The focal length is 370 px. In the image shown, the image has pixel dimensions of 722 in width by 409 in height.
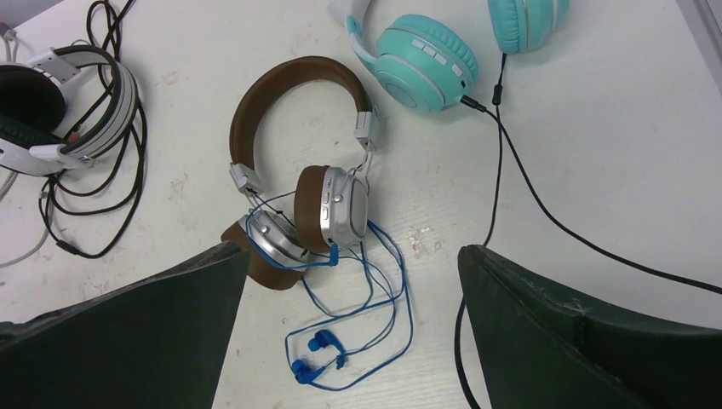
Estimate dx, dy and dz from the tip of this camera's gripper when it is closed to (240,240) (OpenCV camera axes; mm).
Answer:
(-98, 13, 167)

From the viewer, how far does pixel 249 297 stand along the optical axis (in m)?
0.382

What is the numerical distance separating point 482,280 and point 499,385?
31 millimetres

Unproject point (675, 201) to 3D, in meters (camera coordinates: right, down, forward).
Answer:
(0.243, -0.002, 0.280)

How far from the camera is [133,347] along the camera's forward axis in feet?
0.248

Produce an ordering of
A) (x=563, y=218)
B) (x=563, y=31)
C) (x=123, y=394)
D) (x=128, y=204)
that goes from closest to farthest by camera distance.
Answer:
(x=123, y=394), (x=563, y=218), (x=563, y=31), (x=128, y=204)

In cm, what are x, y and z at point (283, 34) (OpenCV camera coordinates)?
(-8.6, -19.3, 41.9)

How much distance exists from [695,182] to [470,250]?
0.259 metres

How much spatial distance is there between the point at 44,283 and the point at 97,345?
55.8cm

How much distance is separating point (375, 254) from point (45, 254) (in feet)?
1.500

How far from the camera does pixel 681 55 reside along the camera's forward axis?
0.962 ft

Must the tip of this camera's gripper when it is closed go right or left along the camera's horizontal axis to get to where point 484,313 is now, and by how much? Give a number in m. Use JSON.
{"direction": "right", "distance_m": 0.045}

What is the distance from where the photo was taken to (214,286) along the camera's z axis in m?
0.117

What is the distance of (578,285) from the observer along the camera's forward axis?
0.291m

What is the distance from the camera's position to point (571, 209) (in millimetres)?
301

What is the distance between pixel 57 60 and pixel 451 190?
51.7 cm

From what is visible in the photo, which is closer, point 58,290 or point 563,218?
point 563,218

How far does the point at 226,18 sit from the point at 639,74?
43.7 cm

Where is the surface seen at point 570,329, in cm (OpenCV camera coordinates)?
(4.2, 2.5, 7.3)

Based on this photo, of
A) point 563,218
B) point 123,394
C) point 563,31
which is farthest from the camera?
point 563,31

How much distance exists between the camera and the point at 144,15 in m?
0.494

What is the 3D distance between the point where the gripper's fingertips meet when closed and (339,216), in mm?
142

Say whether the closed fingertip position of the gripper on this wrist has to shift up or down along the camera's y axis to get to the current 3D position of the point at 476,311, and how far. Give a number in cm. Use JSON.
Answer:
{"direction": "down", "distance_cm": 1.9}

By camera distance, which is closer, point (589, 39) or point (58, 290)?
point (589, 39)

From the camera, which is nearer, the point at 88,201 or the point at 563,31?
the point at 563,31

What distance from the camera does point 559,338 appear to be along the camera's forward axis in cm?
7.6

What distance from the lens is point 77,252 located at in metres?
0.463
